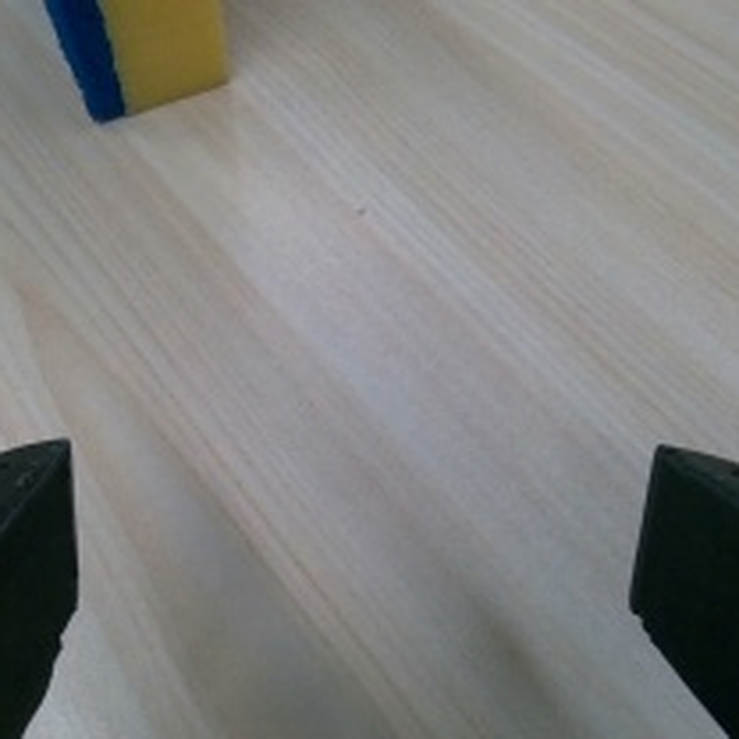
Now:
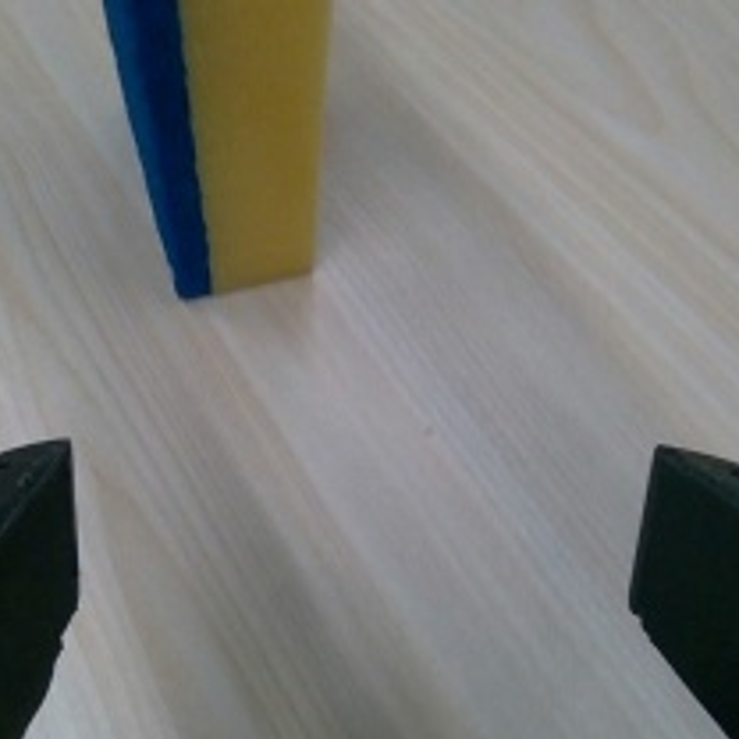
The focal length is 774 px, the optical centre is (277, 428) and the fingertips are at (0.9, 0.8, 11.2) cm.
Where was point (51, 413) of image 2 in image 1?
out of view
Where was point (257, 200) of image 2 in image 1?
out of view
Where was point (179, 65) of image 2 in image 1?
out of view
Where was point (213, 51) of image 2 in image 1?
out of view
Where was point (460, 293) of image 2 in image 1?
[382, 83]
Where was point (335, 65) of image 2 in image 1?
out of view
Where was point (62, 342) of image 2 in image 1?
out of view
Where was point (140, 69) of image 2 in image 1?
out of view
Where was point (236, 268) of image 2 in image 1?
[150, 88]
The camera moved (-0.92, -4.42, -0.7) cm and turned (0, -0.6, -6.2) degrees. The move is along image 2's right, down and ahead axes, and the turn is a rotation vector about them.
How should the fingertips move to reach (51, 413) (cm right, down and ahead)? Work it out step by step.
Same point in image 1: out of view, so can't triangulate
Estimated depth ≈ 17.6 cm
Right of the camera = (x − centre x) × depth / focal length = (51 − 277) × 17.6 / 774 = -5.1 cm
Down from the camera = (y − centre y) × depth / focal length = (413 − 428) × 17.6 / 774 = -0.3 cm
From the fingertips = (right, down, depth) − fingertips = (-5.1, -0.3, 17.6) − (0.9, 0.8, 11.2) = (-6.0, -1.1, 6.4) cm
Would closing now pinch that exact spot? no
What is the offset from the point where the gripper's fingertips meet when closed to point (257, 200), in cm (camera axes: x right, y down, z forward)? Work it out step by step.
Same point in image 1: out of view, so can't triangulate
Estimated depth ≈ 16.2 cm
Right of the camera = (x − centre x) × depth / focal length = (257 − 277) × 16.2 / 774 = -0.4 cm
Down from the camera = (y − centre y) × depth / focal length = (200 − 428) × 16.2 / 774 = -4.8 cm
From the fingertips = (right, down, depth) − fingertips = (-0.4, -4.8, 16.2) − (0.9, 0.8, 11.2) = (-1.3, -5.6, 5.0) cm
Would closing now pinch that exact spot? no
